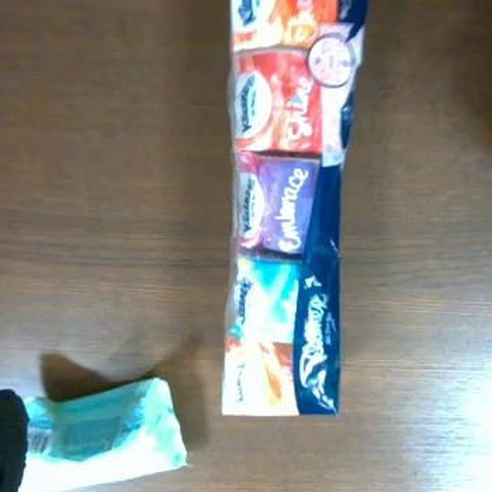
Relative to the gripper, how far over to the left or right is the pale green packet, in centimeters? left by 12.0
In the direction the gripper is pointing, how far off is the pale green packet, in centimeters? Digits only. 15.2
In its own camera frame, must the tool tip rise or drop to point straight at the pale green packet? down
